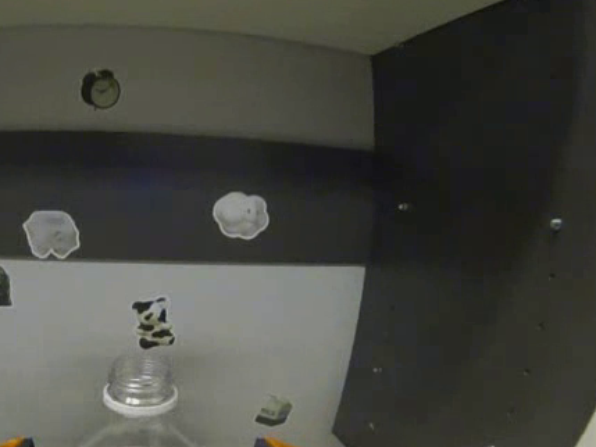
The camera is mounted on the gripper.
The spot at pixel (107, 85) has a depth from the camera of 12.8 inches.
The depth of the spot at pixel (439, 54) is 12.6 inches.
The direct distance between the spot at pixel (14, 68) and the spot at pixel (197, 150) works out to 7.0 inches.
The 3D distance between the spot at pixel (493, 318) and the spot at pixel (278, 163) comes to 8.9 inches.
From the spot at pixel (439, 54) to the spot at pixel (14, 218) it is 14.8 inches.
The distance from the camera to the spot at pixel (197, 150) is 14.0 inches.
